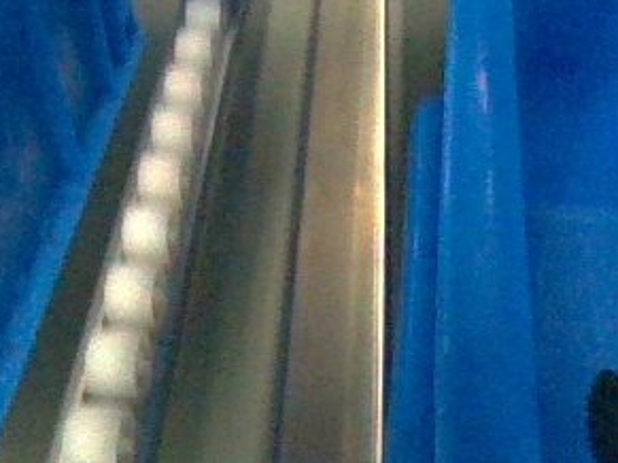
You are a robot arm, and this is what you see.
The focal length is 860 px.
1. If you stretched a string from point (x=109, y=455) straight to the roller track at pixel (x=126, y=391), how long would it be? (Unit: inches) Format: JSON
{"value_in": 1.1}
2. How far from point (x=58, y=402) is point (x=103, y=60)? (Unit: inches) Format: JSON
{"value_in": 7.0}
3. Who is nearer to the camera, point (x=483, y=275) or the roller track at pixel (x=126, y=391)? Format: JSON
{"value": "point (x=483, y=275)"}
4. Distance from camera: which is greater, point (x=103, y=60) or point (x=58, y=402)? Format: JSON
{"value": "point (x=103, y=60)"}
